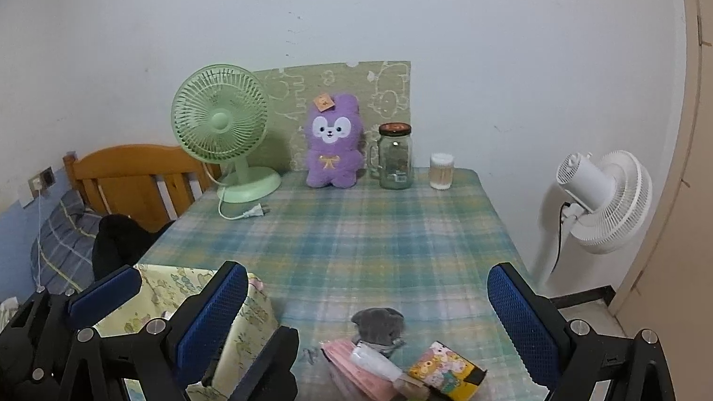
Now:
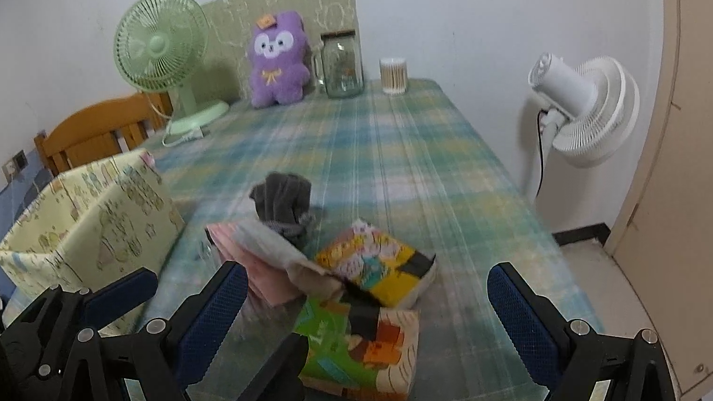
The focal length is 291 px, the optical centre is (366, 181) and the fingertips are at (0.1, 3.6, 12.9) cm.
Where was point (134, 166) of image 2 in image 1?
[249, 294]
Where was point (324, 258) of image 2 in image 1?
[415, 372]
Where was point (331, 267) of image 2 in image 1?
[421, 379]
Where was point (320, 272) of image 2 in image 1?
[418, 385]
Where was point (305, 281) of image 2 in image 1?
[406, 389]
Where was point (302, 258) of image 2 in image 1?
[402, 374]
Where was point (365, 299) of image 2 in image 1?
[444, 398]
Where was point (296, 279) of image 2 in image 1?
[399, 387]
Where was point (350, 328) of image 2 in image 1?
out of view
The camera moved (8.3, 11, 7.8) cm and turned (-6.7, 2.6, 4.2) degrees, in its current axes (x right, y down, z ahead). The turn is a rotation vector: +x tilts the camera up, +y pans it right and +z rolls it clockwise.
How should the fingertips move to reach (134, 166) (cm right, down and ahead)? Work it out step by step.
Match in image 1: (249, 294)
Lens distortion: too large to triangulate
Estimated depth: about 20.0 cm
Right of the camera: about -21.0 cm
Down from the camera: about -1.4 cm
Offset = (right, down, depth) - fingertips = (-21.0, -1.4, 20.0) - (0.1, 3.6, 12.9) = (-21.1, -5.0, 7.1) cm
Between the fingers? no
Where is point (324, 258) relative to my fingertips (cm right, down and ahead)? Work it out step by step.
Match in image 1: (415, 372)
Lens distortion: too large to triangulate
Estimated depth: about 19.7 cm
Right of the camera: about -3.0 cm
Down from the camera: about 5.4 cm
Offset = (right, down, depth) - fingertips = (-3.0, 5.4, 19.7) - (0.1, 3.6, 12.9) = (-3.1, 1.8, 6.8) cm
Between the fingers? no
